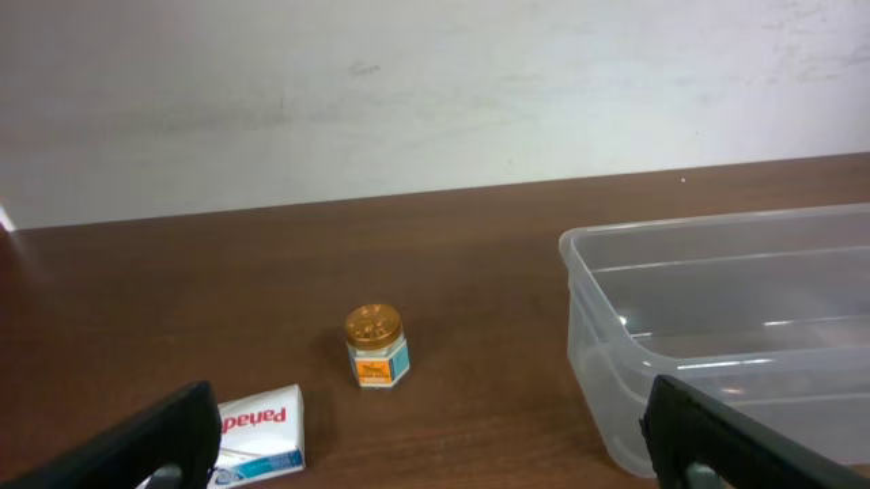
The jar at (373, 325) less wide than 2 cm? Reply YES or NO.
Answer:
NO
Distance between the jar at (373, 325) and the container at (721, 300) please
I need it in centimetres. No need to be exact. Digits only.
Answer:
26
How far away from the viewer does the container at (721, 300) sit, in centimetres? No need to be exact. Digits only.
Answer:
33
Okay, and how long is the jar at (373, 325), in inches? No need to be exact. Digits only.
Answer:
2
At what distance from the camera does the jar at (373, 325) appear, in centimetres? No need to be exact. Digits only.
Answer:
30
